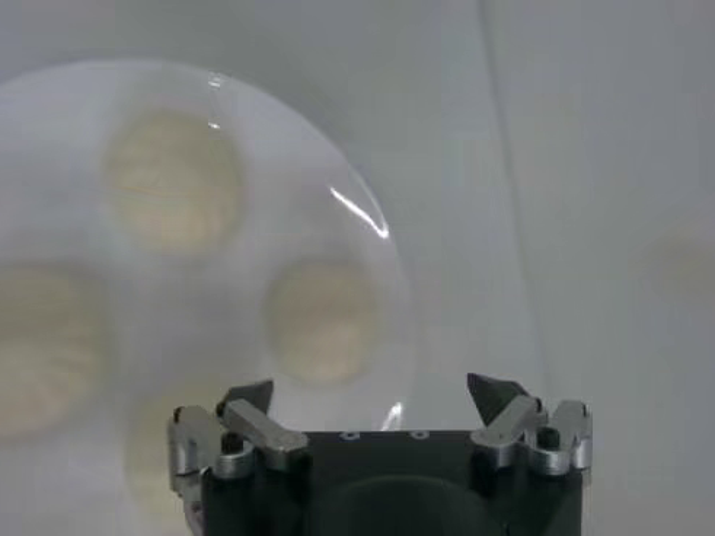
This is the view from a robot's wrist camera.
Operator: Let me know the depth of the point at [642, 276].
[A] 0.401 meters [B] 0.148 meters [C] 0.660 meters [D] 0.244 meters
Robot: A
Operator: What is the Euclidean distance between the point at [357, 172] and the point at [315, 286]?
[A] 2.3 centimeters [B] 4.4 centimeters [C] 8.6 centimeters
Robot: C
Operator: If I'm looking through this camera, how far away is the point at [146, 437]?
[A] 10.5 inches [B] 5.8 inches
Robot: A
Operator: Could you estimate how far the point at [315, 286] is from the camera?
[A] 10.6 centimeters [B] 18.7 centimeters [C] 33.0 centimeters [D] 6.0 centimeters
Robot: C
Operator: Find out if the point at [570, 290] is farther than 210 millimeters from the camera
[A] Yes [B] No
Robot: A
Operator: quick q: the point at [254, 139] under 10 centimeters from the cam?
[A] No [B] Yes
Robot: A
